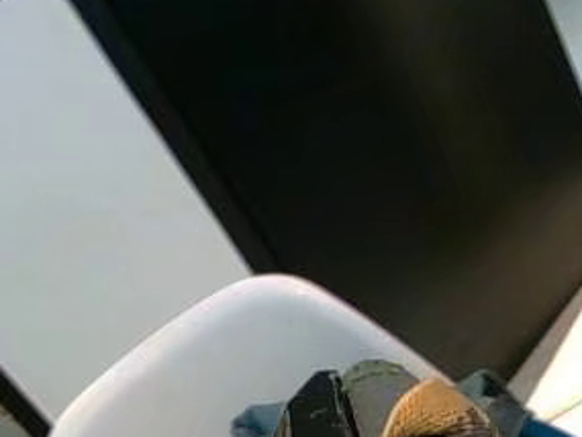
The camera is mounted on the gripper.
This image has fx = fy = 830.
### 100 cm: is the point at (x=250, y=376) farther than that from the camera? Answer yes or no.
no

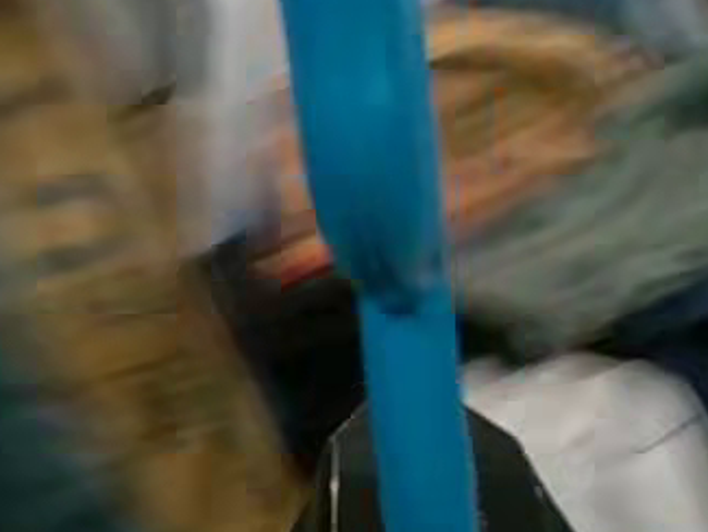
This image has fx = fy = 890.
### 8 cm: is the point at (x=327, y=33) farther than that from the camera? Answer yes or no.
no

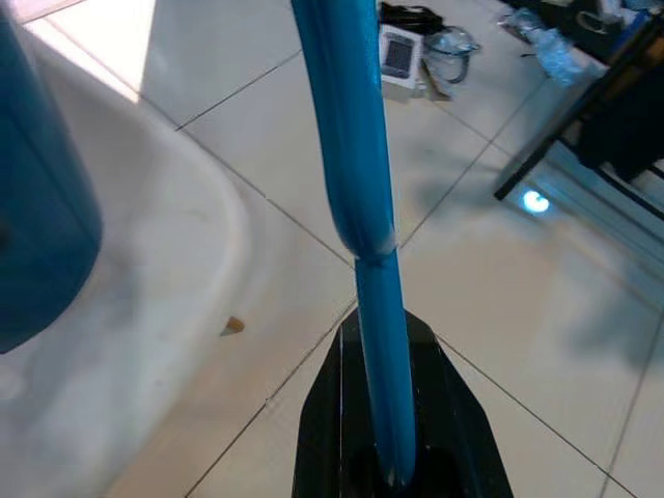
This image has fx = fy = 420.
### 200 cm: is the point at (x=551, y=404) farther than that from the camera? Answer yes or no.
no

